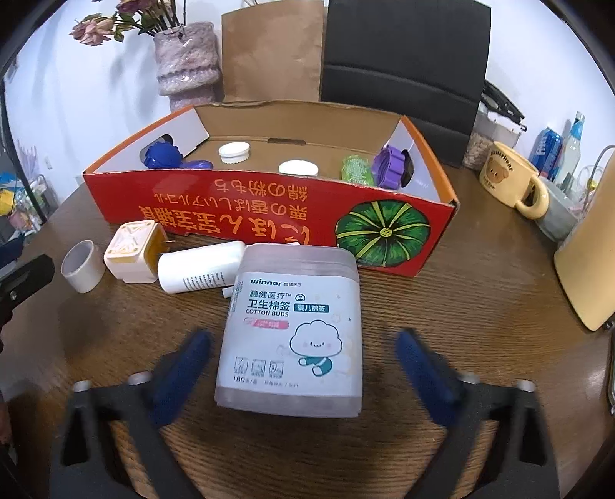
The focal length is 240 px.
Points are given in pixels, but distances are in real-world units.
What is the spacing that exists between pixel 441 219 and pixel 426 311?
0.065 meters

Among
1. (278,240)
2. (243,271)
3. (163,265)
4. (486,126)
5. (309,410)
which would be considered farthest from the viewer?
(486,126)

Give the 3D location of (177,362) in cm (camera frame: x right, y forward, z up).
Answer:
(-4.7, 7.2, -3.8)

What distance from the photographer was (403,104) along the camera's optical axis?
0.912 ft

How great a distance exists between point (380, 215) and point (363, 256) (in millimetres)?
38

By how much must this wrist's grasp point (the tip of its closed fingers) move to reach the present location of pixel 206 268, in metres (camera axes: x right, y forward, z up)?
(-0.060, 0.004, 0.032)

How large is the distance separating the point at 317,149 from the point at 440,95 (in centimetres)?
21.6

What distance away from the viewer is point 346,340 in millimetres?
91

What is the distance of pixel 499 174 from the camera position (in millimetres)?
246

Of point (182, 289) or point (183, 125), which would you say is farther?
point (183, 125)

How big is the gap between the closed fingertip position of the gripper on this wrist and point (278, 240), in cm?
6.4

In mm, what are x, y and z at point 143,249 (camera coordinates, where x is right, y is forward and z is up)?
(-110, 135, 8)

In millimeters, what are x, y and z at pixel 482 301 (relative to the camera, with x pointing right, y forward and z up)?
(147, 151, -33)

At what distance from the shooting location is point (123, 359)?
0.368 feet

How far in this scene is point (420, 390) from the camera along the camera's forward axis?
0.075 metres

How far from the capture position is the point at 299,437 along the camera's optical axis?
0.314ft

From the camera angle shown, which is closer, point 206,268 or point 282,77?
point 206,268

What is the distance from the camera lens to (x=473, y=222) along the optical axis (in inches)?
8.66

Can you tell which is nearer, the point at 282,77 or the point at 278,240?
the point at 278,240

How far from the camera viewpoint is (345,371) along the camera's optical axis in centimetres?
8.3

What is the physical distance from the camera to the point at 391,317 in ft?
0.472

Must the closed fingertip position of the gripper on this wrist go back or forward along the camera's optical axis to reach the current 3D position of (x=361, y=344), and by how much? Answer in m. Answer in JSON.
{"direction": "back", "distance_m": 0.036}

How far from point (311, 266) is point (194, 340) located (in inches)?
2.50

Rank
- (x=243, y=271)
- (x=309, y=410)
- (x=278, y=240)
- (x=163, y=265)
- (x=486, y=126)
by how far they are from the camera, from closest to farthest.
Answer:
(x=309, y=410), (x=243, y=271), (x=163, y=265), (x=278, y=240), (x=486, y=126)

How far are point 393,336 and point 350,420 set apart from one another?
0.059m

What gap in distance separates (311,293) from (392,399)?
0.078m

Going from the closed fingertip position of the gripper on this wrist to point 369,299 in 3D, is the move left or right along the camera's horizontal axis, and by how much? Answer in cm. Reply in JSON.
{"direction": "right", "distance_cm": 4.3}
